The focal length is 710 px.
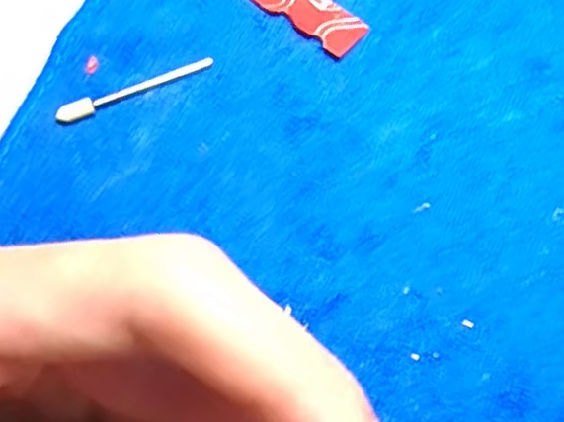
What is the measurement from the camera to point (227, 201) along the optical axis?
19.8 centimetres

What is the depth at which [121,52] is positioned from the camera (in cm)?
21.5

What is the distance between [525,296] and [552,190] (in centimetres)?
3.2

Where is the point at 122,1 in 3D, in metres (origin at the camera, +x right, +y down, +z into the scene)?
(-0.050, -0.066, 0.222)

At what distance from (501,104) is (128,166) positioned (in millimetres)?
110

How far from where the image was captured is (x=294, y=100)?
0.21m

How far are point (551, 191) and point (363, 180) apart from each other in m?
0.05

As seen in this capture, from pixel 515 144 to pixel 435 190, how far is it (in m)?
0.03

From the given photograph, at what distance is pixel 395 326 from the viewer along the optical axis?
0.18 metres

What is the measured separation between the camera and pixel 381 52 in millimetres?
215

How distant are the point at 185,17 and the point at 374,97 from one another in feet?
0.21

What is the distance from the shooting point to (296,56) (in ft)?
0.71

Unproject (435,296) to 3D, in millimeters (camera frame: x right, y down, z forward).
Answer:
(40, 23, 187)

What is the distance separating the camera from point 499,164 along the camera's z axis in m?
0.20

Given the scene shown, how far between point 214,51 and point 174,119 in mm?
25

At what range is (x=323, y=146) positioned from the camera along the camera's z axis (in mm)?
204

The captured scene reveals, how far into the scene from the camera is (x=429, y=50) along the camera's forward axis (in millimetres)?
216

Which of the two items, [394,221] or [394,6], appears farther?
[394,6]

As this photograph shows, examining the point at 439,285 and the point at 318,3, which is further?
the point at 318,3

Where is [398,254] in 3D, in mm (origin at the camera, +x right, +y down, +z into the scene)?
(31, 12, 192)

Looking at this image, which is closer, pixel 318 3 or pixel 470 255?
pixel 470 255
